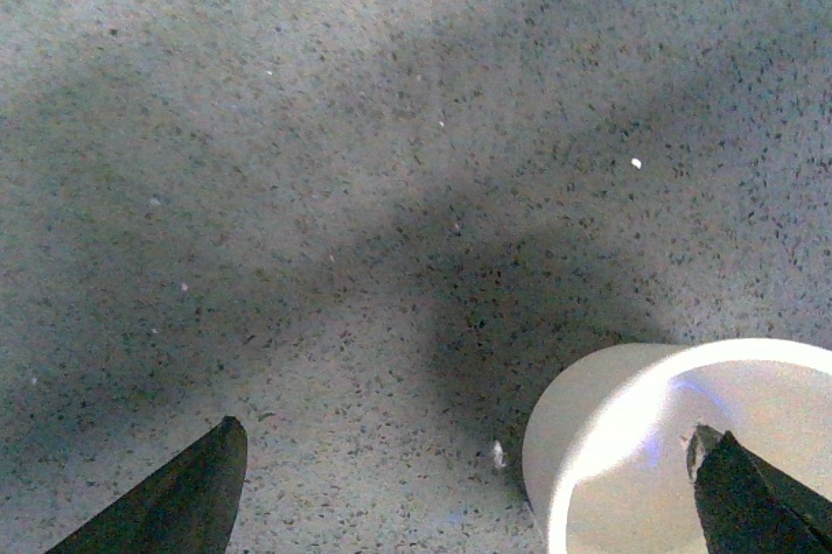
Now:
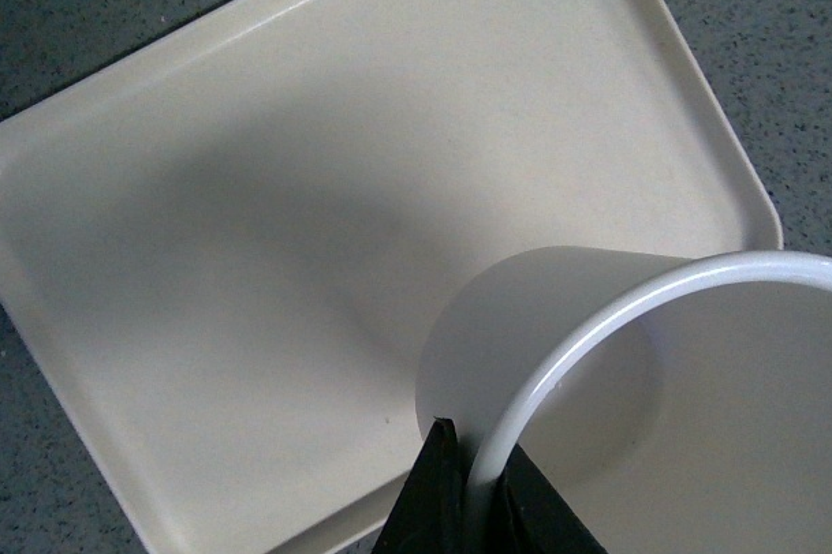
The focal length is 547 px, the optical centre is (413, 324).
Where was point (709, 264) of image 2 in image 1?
moved
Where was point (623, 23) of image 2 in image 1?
out of view
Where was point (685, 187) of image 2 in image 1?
out of view
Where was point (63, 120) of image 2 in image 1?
out of view
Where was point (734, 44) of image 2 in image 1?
out of view
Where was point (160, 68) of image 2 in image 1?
out of view
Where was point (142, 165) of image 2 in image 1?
out of view
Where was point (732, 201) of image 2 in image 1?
out of view
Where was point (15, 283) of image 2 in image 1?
out of view
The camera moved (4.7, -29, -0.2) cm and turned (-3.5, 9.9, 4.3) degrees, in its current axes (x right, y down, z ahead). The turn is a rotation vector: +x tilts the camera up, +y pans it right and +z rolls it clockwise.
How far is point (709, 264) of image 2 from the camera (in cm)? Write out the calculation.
Same point in image 1: it moved, so can't triangulate
Depth by eye ≈ 7.7 cm
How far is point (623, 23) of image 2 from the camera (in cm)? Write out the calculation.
Same point in image 1: out of view, so can't triangulate
Depth by eye ≈ 23.6 cm
